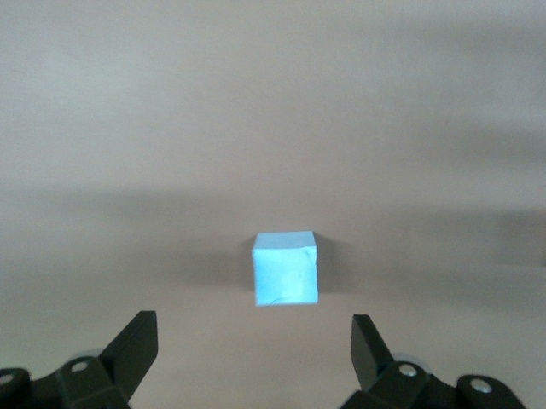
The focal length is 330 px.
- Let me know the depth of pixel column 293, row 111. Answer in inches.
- About 13.5in.
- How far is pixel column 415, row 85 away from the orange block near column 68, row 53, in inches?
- The camera can't see the orange block from here.
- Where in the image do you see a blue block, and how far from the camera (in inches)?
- column 285, row 268, 12.1in
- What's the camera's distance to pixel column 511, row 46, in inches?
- 12.7in.
